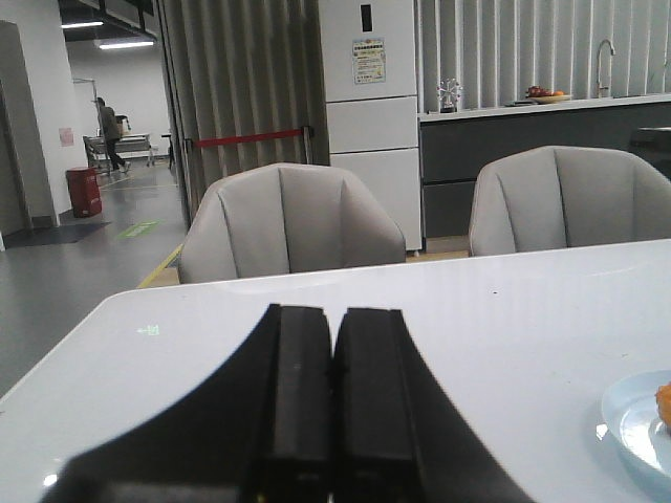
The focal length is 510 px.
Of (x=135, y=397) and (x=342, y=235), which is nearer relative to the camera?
(x=135, y=397)

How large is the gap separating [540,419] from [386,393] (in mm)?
438

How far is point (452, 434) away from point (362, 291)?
0.74 meters

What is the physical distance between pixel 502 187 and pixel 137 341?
2.585 feet

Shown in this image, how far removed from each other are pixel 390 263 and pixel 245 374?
3.388 feet

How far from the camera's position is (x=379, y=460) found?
0.07 m

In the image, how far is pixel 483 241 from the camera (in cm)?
103.1

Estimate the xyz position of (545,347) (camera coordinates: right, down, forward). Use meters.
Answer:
(0.238, 0.136, 0.589)

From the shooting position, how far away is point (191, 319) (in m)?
0.76

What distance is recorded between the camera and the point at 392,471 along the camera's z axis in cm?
7.1

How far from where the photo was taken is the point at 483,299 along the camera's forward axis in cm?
74.3

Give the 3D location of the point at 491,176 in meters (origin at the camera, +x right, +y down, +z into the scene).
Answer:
(0.336, -0.112, 1.118)

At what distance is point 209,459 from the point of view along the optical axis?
0.07 meters

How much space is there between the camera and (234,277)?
1129 millimetres

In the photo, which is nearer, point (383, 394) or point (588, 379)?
point (383, 394)

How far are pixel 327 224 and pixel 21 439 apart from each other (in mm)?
767

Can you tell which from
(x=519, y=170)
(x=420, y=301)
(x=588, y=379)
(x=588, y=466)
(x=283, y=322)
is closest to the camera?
(x=283, y=322)

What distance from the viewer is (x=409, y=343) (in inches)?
3.98

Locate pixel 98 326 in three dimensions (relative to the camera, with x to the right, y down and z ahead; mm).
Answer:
(-351, 145, 763)

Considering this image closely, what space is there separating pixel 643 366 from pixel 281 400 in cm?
56.4

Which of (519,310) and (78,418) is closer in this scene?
(78,418)

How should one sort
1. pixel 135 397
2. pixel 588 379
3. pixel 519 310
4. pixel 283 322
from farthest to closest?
1. pixel 519 310
2. pixel 135 397
3. pixel 588 379
4. pixel 283 322

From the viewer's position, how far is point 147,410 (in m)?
0.53
